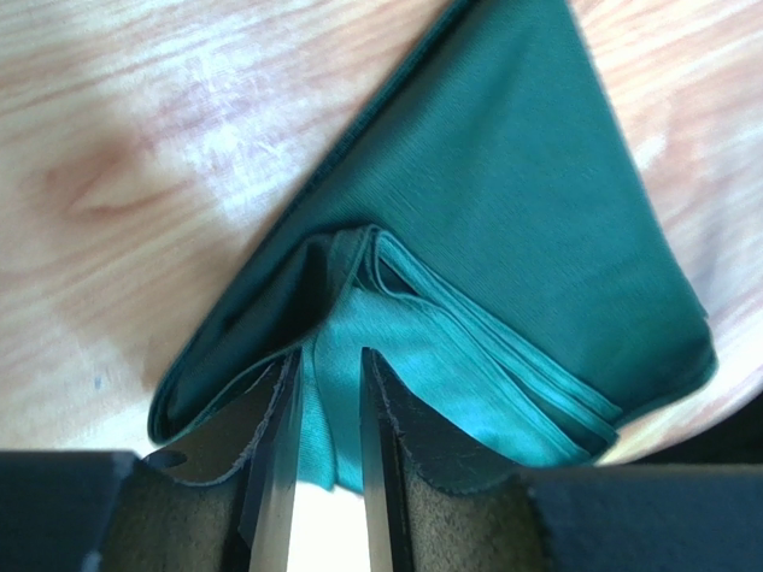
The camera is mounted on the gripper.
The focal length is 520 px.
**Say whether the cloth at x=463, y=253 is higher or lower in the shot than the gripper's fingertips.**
Higher.

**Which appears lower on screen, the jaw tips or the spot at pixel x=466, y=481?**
The spot at pixel x=466, y=481.

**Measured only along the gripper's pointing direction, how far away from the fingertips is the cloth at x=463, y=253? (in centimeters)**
4.8 centimeters.

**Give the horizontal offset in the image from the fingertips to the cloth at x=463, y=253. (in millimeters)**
Right 46 millimeters.

